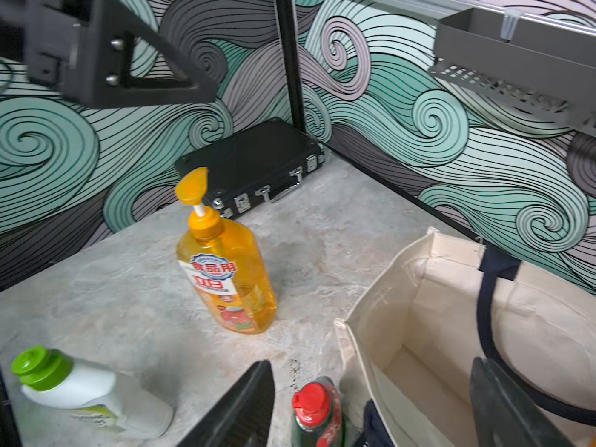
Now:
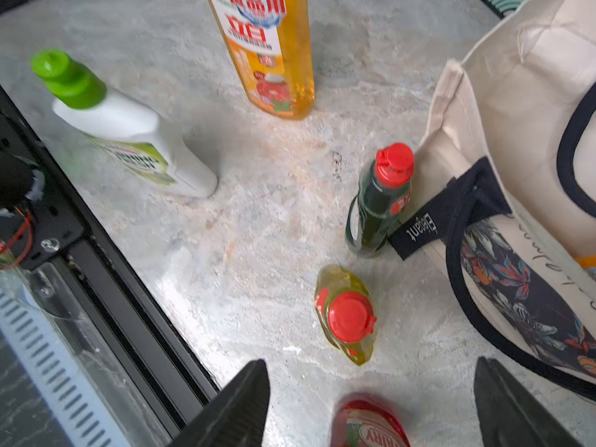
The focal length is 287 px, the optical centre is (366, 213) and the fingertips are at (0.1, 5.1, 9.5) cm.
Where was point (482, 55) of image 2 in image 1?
[382, 288]
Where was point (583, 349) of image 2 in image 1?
out of view
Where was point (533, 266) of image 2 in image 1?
out of view
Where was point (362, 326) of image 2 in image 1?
out of view
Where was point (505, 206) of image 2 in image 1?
out of view
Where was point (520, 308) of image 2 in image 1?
out of view
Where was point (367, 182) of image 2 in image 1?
[293, 421]
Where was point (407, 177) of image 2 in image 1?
[324, 413]
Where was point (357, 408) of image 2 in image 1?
out of view
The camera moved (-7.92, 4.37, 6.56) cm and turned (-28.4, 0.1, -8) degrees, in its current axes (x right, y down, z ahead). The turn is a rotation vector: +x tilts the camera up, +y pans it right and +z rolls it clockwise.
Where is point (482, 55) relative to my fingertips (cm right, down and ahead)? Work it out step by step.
Match in image 1: (382, 288)
Lens distortion: small
With the camera's turn undone = (382, 288) rotated by (28.4, -0.1, 8) degrees = (381, 145)
Parallax in x = 381 − 482 = -101 px
Pixels from centre = 381 − 366 = 15 px
Depth = (focal length × move right − pixels from centre × move ahead) / parallax = (287 × (-7.92) − 15 × 6.56) / (-101) = (-2273.04 − 98.4) / (-101) = -2371.44 / (-101) = 23.5 cm
Right of the camera ≈ 9.5 cm
Down from the camera ≈ -12.0 cm
From the fingertips = (right, down, depth) − fingertips = (9.5, -12.0, 23.5) − (0.1, 5.1, 9.5) = (9.4, -17.1, 14.0) cm
Is that point where the fingertips would close? no
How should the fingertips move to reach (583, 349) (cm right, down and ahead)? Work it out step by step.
Match in image 1: out of view, so can't triangulate
Depth ≈ 24.9 cm
Right of the camera ≈ 18.9 cm
Down from the camera ≈ 11.0 cm
From the fingertips = (right, down, depth) − fingertips = (18.9, 11.0, 24.9) − (0.1, 5.1, 9.5) = (18.8, 5.9, 15.4) cm
Is that point where the fingertips would close? no
